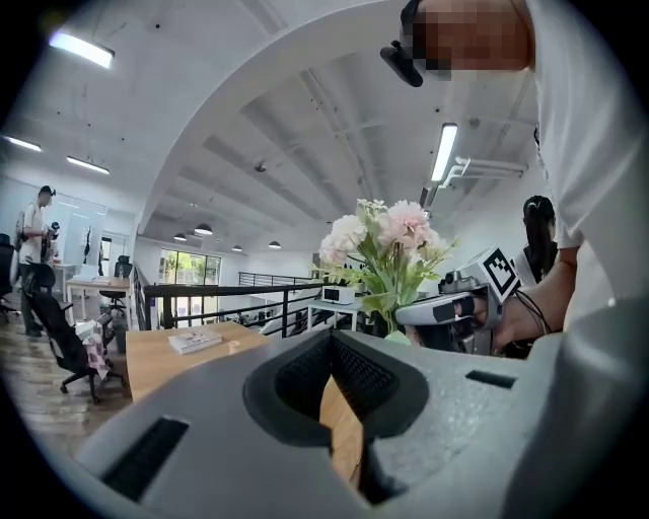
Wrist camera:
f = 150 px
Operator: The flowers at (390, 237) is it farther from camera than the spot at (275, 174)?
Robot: No
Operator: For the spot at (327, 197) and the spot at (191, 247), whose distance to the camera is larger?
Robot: The spot at (191, 247)
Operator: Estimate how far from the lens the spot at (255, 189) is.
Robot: 4.26 meters
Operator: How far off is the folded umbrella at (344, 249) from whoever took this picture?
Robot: I don't see the folded umbrella anywhere in the frame.
